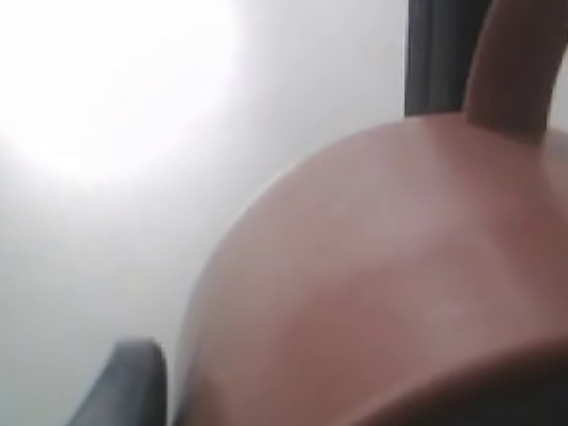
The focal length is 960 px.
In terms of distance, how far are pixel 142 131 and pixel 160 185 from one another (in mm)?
63

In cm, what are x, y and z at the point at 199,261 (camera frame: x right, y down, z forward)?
(-4.6, 2.7, 52.2)

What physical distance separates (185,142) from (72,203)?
8.6cm

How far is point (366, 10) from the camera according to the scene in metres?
0.733

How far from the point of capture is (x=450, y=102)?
20.2cm

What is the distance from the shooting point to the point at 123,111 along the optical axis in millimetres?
644

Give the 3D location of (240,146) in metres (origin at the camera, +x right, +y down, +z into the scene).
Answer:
(-0.028, -0.042, 0.604)

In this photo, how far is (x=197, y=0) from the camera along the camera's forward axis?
2.510ft

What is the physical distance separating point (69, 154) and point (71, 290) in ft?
0.422

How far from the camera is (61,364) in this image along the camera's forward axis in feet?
1.537

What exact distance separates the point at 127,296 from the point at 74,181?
0.112 meters

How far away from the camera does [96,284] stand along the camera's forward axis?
20.13 inches

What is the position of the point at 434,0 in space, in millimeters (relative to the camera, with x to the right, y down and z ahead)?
(30, -42, 193)

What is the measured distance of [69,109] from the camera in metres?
0.648

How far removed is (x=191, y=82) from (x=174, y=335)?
24.2 centimetres

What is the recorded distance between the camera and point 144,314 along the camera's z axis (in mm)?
493

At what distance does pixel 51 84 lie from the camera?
2.219 ft

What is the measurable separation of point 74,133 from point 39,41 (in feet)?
0.451
